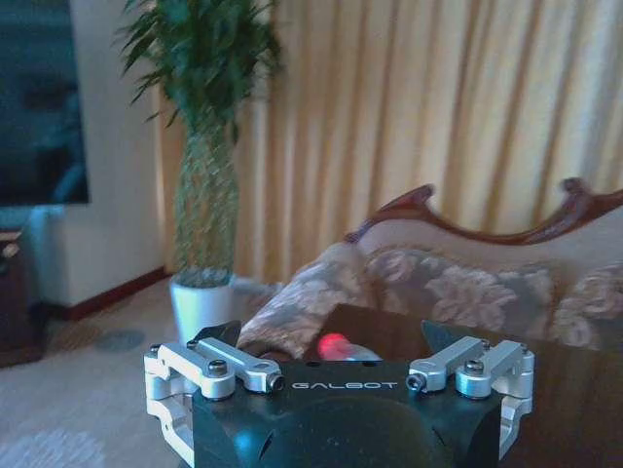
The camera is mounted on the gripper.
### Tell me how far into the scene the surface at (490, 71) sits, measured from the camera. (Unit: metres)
1.98 m

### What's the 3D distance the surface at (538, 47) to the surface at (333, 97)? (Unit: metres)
1.07 m

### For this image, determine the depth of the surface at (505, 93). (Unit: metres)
1.97 m

